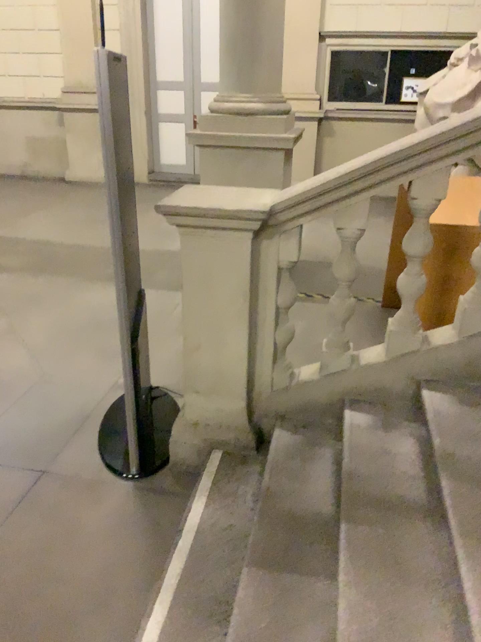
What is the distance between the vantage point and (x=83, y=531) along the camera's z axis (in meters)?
2.20

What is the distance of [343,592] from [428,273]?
5.86ft

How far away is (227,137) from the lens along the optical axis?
435 centimetres

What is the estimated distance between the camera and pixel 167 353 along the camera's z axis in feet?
10.8

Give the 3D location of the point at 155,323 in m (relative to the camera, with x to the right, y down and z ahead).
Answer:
(-0.61, 0.07, 3.85)

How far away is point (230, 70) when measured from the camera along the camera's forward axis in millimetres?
4289

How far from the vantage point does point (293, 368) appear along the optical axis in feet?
8.18

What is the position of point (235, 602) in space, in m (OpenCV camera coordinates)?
(-0.01, 0.88, 1.63)

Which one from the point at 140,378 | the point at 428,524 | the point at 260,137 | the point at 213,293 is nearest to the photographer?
the point at 428,524

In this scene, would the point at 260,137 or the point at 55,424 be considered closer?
the point at 55,424

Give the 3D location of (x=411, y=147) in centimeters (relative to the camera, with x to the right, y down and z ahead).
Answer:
(63, -61, 197)

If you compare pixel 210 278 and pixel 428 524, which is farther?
pixel 210 278

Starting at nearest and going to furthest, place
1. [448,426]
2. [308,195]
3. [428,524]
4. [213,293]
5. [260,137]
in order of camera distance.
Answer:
[428,524] → [448,426] → [308,195] → [213,293] → [260,137]

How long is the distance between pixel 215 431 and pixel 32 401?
1.21 m

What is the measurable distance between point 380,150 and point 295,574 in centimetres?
150

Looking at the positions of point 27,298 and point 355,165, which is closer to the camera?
point 355,165

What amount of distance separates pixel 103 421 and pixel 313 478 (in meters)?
1.28

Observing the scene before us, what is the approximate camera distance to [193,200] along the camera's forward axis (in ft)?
6.89

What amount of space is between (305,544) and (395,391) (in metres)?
0.83

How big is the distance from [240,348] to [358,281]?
8.69ft

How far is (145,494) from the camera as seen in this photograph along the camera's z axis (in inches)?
94.7

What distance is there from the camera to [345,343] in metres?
3.64

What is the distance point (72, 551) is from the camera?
2.11 metres
